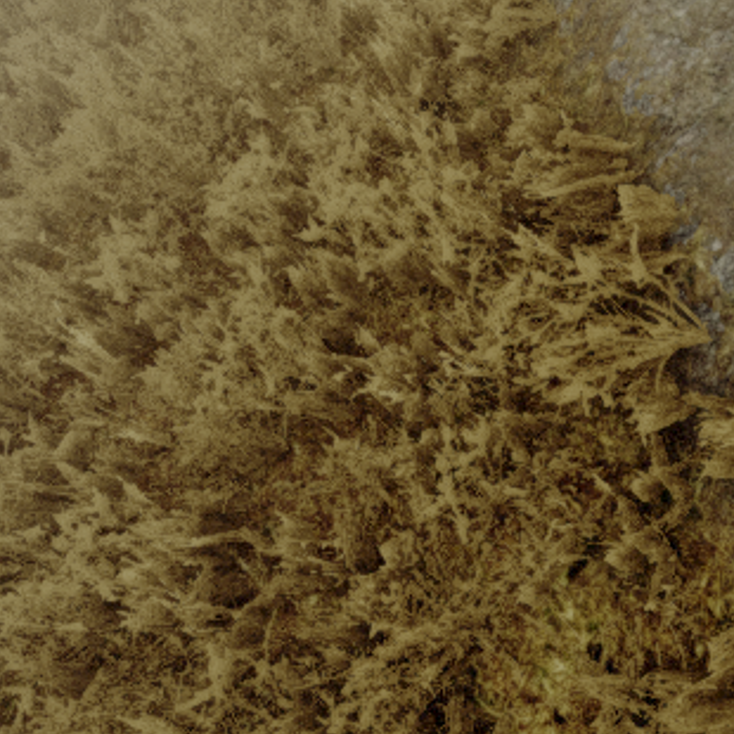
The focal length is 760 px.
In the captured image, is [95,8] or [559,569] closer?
[559,569]

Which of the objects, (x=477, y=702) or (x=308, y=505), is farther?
(x=308, y=505)

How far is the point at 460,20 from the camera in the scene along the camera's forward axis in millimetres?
3679

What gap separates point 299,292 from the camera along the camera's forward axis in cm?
358

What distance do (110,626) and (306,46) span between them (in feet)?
9.75

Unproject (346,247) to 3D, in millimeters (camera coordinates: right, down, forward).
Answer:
(-82, -595, 3693)

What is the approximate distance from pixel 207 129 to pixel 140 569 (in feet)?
8.04

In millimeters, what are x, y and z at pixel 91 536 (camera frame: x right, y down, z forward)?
(-1075, 640, 3516)

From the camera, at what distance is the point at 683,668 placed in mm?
2596

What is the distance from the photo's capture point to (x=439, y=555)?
287cm

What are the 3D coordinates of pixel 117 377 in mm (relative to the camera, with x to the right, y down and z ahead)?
(-1164, 6, 4013)

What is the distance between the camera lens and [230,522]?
12.0ft

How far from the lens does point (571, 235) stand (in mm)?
3195

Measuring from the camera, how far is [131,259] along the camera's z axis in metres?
4.00

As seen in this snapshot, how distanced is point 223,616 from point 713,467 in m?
2.01

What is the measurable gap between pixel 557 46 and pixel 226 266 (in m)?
2.09

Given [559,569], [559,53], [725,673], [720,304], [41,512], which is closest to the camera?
[725,673]

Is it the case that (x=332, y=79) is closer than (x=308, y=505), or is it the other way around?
(x=308, y=505)

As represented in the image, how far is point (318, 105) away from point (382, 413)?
76.4 inches

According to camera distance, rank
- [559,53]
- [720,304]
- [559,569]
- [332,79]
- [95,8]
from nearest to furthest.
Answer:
[720,304] → [559,569] → [559,53] → [332,79] → [95,8]

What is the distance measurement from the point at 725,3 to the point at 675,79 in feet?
1.28

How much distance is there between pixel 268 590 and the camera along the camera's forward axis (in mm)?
3136

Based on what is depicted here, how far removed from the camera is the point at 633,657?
2476mm
